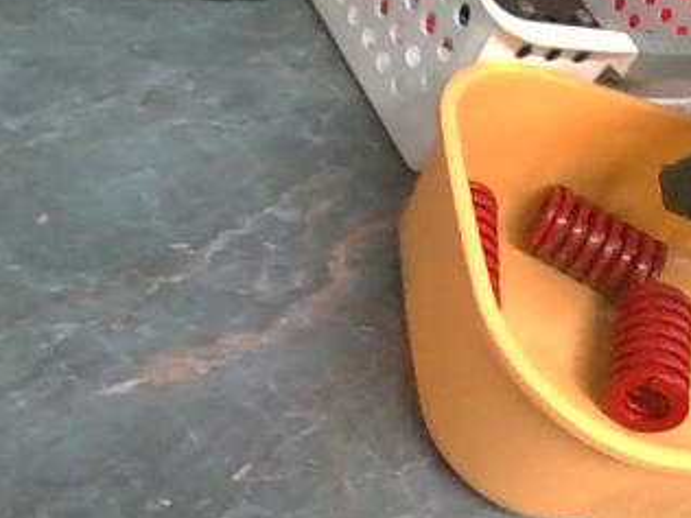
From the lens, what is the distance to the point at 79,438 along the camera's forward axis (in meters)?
0.232

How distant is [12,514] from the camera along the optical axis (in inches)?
8.36

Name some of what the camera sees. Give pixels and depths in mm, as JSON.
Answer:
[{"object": "tray", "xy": [602, 468], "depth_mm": 228}]

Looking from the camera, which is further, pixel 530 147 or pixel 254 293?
pixel 530 147

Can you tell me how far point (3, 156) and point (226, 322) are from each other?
0.093m

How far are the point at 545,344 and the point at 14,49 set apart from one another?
0.225 meters

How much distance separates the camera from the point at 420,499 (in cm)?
25.5

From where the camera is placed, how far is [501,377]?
0.232m

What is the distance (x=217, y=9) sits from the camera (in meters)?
0.388

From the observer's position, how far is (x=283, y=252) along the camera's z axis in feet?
0.998

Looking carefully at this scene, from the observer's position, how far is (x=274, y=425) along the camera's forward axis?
255mm

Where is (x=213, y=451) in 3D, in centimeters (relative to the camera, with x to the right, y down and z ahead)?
(-3.8, 5.5, 24.3)

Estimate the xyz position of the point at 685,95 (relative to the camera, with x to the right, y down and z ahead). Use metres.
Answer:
(0.153, -0.074, 0.380)

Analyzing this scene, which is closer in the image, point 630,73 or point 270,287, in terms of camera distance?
point 270,287

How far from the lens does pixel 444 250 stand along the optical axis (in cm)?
26.0

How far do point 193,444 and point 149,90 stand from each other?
154 millimetres

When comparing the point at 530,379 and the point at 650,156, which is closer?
the point at 530,379

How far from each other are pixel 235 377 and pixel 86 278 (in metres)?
0.055
